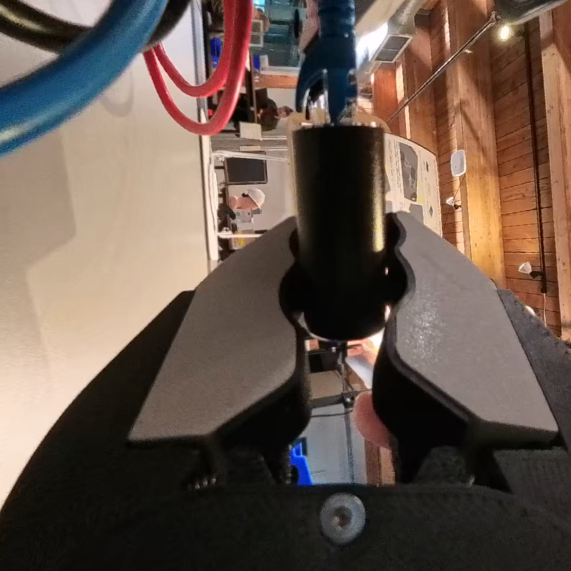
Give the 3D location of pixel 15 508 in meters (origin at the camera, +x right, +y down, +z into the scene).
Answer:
(-0.036, 0.030, 0.065)

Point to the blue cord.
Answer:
(334,23)

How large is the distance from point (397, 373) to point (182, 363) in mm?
41

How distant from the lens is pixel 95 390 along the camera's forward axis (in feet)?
0.261

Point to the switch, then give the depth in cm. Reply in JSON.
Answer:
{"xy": [338, 184], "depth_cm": 8.5}

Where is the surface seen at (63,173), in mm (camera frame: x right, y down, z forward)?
(-70, -39, 140)

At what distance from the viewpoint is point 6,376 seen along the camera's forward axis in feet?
0.355

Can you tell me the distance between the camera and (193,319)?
0.300 feet

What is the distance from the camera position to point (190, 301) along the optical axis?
96mm

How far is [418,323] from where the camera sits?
8.2 centimetres

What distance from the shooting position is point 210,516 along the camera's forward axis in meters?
0.056

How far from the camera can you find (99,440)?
0.236ft

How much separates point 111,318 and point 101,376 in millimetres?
106

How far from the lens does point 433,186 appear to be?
0.891m
